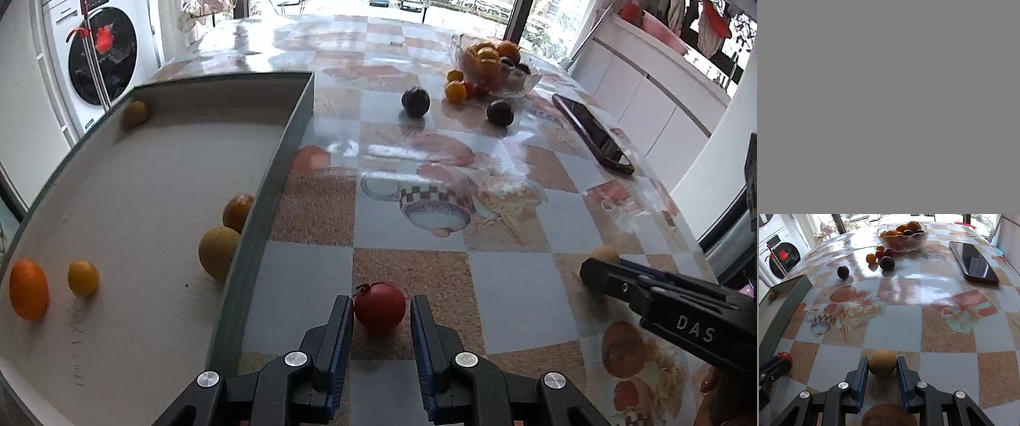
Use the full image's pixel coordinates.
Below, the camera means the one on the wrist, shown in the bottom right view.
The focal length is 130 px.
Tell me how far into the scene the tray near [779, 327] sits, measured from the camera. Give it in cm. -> Roughly 18.1 centimeters.
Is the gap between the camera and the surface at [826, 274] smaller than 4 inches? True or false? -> False
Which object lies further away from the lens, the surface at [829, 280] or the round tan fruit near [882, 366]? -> Farther: the surface at [829, 280]
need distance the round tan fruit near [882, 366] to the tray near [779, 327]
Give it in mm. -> roughly 217 millimeters
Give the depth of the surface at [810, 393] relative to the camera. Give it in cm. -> 5.9 centimeters.
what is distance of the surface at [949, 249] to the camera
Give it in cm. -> Its depth is about 25.9 centimeters.
